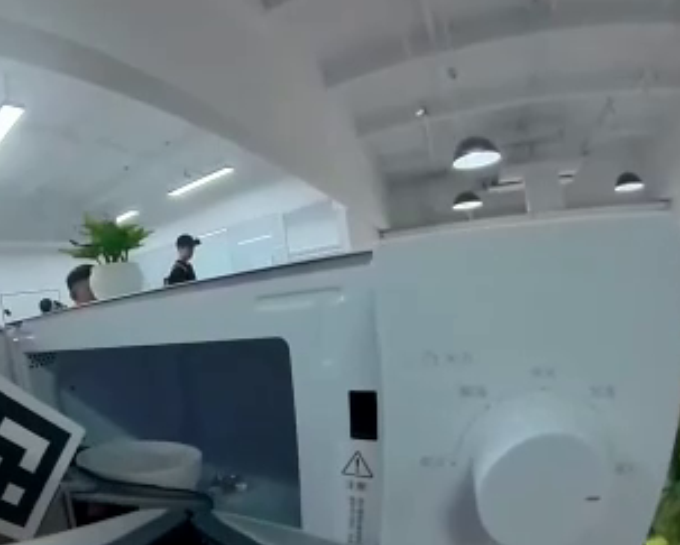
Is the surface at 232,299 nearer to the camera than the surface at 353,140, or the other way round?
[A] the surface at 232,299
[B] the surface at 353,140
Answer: A
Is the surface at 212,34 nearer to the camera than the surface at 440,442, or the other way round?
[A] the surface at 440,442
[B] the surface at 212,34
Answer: A
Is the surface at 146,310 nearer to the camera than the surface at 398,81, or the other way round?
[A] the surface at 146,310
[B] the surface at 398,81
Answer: A
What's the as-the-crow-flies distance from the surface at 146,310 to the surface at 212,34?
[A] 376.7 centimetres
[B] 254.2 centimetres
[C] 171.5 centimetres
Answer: B
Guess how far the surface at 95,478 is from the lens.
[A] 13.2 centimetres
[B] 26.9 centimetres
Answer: A
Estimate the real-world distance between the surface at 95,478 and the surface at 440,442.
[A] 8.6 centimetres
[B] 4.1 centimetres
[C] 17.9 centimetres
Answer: C
